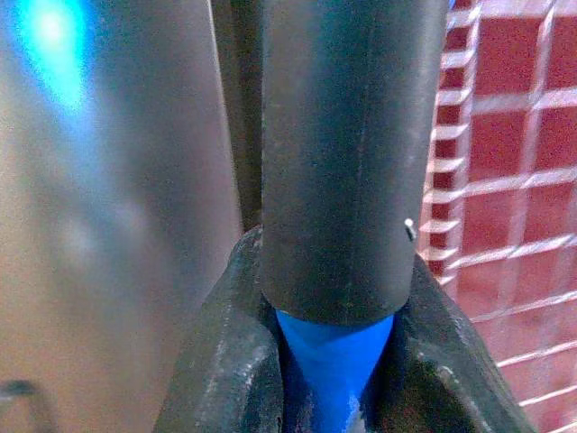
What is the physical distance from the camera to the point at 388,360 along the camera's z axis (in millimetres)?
64

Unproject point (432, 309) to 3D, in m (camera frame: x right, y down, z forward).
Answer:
(0.024, 0.016, 0.062)

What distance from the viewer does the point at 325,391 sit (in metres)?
0.061

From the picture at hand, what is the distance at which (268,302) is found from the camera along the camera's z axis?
61 mm

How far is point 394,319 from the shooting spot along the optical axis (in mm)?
63

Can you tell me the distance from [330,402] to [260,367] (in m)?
0.017

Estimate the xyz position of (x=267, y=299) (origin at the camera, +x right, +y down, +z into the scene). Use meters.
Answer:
(-0.004, 0.014, 0.061)

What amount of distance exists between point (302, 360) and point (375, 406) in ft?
0.064

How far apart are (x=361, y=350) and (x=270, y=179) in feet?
0.102

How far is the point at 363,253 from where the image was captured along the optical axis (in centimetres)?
5.4

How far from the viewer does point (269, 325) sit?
0.059 meters

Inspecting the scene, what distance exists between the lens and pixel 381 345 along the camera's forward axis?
61 millimetres

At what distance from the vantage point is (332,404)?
0.063m

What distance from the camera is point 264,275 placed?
0.198ft

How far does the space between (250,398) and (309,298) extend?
0.017 metres

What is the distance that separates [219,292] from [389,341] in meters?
0.032

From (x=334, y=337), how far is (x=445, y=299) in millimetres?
24

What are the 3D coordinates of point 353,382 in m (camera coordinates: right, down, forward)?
(0.011, 0.028, 0.061)
